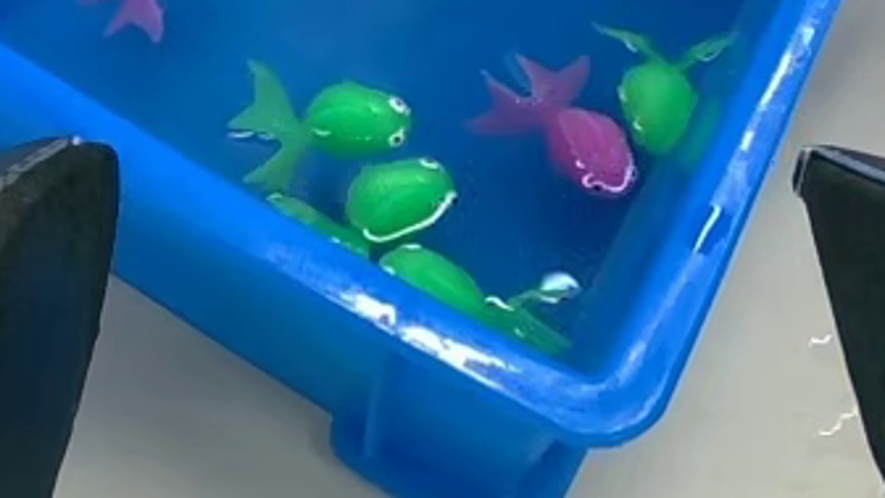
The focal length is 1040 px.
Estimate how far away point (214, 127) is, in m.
0.23
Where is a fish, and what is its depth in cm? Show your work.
Location: (359, 119)
Endpoints: (233, 120), (388, 152)
Apparent span = √((388 − 233)² + (152 − 120)²) = 158 px
Real span ≈ 3.5 cm
Distance = focal length × real span / apparent span = 1040 × 3.5 / 158 = 23.0 cm
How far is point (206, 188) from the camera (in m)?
0.15
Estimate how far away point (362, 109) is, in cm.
22.1
